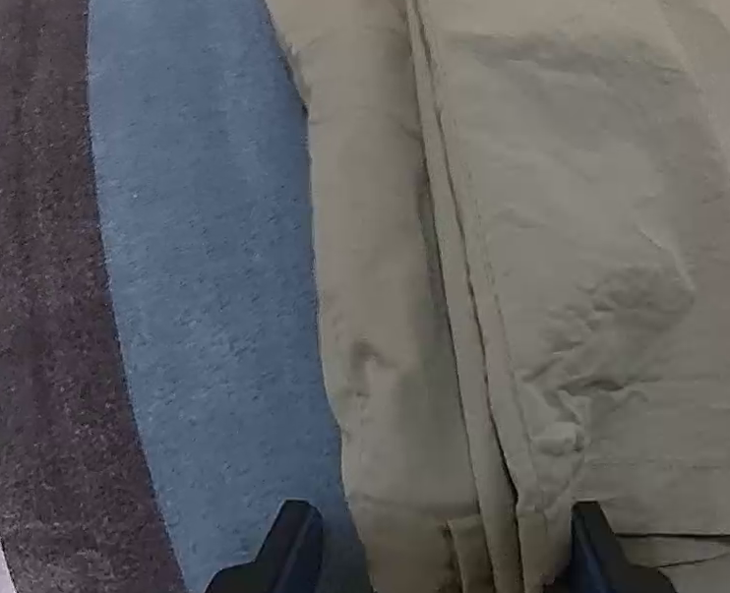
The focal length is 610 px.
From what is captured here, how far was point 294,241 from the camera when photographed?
0.137m

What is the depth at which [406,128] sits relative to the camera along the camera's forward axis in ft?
0.442

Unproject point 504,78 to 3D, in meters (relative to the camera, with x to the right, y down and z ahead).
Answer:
(0.032, -0.053, 0.136)

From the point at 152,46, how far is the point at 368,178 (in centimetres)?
7.8

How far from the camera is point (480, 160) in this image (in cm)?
12.7

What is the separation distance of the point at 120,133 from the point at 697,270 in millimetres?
146

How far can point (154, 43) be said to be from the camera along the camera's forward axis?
152mm

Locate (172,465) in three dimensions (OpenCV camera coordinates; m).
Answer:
(-0.039, 0.033, 0.114)

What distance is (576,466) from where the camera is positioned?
11.2 centimetres

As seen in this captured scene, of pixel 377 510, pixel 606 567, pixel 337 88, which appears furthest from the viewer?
pixel 337 88

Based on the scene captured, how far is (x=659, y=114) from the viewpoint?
0.149m

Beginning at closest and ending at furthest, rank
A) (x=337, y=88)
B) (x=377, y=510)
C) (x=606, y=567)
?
(x=606, y=567)
(x=377, y=510)
(x=337, y=88)

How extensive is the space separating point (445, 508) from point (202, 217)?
82mm

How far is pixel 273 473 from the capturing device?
4.62 inches

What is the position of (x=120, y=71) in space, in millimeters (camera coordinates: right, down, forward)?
(-67, -61, 147)

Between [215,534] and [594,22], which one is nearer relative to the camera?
[215,534]

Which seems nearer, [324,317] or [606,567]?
[606,567]

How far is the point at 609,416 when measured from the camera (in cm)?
11.7

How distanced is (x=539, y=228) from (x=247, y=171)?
0.226 ft

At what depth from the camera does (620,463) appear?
11.6 centimetres

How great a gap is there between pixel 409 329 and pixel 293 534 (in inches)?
1.75

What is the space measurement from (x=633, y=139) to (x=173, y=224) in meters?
0.114
